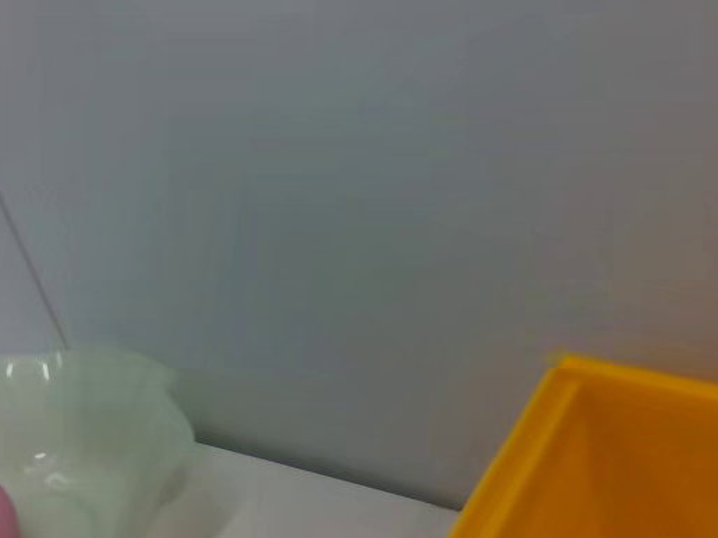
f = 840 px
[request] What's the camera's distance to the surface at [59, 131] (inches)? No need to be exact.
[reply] approx. 16 inches
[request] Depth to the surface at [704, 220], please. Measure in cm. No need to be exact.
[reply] approx. 28 centimetres
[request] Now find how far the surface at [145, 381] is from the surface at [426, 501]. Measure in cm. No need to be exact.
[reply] approx. 17 centimetres
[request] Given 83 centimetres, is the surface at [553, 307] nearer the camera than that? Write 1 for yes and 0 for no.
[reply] 1
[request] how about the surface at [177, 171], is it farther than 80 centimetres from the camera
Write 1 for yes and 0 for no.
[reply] 0
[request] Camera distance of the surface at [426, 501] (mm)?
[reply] approx. 428 millimetres
